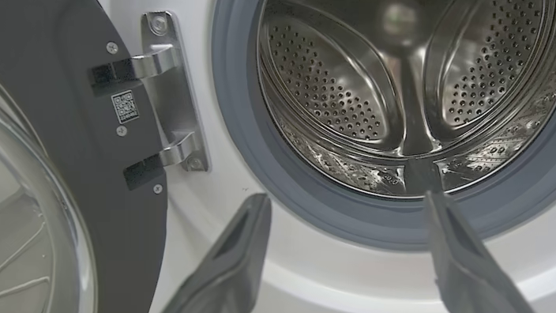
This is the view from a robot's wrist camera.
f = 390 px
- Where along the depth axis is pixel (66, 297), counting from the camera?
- 24.1 centimetres.
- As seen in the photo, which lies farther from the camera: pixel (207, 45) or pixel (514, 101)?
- Pixel (514, 101).
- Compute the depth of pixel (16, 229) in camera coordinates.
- 26.3 centimetres.
